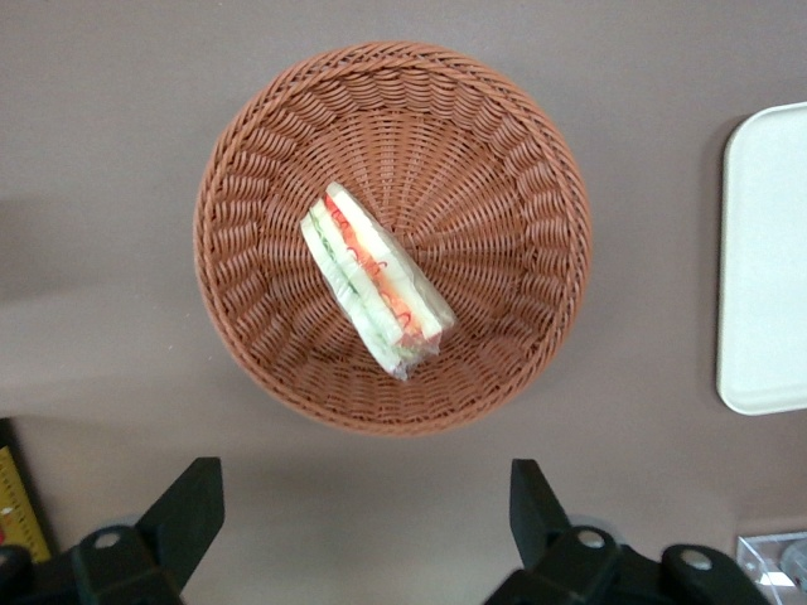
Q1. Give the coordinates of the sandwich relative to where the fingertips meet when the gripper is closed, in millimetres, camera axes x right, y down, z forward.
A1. -8, -71, 163

